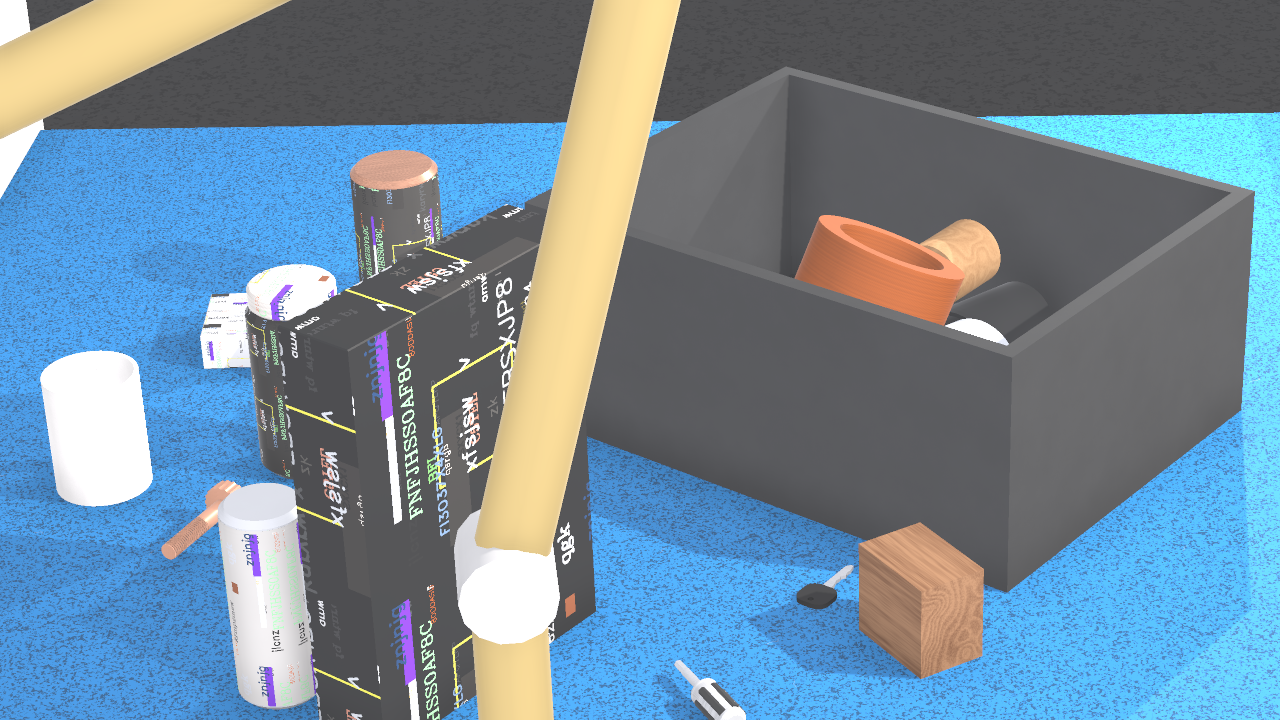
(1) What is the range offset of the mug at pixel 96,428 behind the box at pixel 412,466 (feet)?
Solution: By about 1.0 ft.
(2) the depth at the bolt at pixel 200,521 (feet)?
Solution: The bolt at pixel 200,521 sits about 6.5 ft away.
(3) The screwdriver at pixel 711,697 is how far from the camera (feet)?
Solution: It's about 5.9 ft away.
